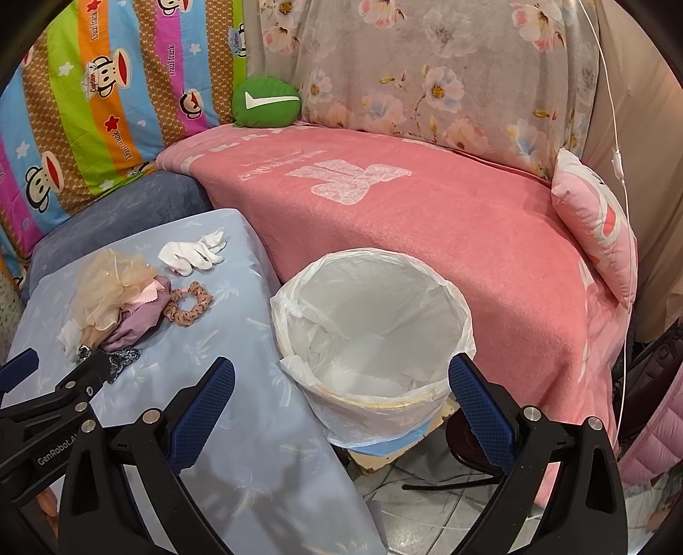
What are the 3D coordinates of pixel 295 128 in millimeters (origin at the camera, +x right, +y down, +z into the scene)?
(-218, -718, 1028)

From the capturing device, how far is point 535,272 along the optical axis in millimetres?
349

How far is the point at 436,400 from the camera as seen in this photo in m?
0.235

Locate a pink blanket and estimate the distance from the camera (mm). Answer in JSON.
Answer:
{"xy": [448, 239], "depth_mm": 398}

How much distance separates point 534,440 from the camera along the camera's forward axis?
0.052 meters

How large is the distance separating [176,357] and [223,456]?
0.446ft

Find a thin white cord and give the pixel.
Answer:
[614,141]

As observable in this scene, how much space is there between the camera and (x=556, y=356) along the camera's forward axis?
0.282 m

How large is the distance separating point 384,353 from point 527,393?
0.280m

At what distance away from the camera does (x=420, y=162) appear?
0.677 metres

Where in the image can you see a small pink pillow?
(597, 230)

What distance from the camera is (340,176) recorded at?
56.3 cm

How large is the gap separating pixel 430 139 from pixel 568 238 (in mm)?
649

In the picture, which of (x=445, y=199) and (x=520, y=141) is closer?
(x=445, y=199)

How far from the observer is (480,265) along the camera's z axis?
13.97 inches

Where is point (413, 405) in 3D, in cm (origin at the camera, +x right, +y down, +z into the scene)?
(6.8, 11.4, 23.1)

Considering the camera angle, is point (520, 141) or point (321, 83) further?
point (321, 83)

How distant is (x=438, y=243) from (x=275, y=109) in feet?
3.693

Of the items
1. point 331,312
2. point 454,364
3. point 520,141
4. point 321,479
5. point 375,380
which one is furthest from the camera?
point 520,141

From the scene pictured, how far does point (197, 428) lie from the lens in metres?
0.072
